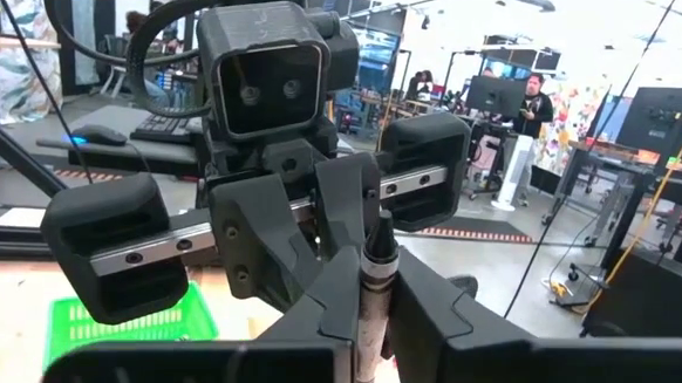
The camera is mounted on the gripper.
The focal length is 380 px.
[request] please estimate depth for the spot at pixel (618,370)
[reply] Approx. 0.1 feet.
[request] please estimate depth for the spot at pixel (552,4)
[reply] Approx. 14.3 feet.
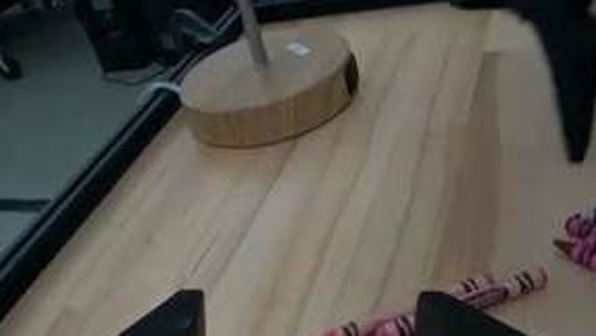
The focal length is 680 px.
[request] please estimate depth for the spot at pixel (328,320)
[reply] Approx. 1.1 feet.
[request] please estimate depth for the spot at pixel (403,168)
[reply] Approx. 1.4 feet.
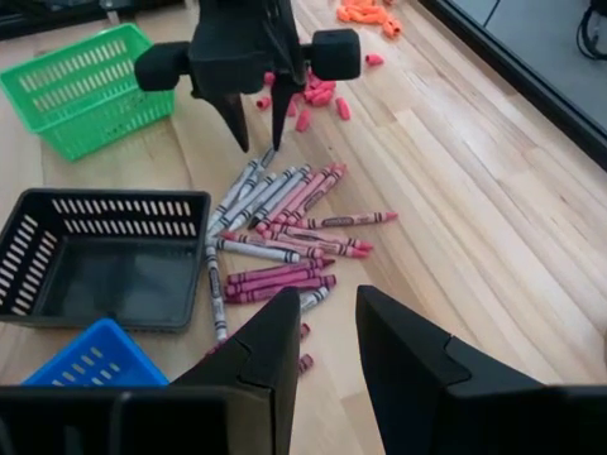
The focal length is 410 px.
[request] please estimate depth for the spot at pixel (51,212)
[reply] Approx. 1.1 feet.
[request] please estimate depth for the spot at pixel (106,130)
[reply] Approx. 1.3 feet.
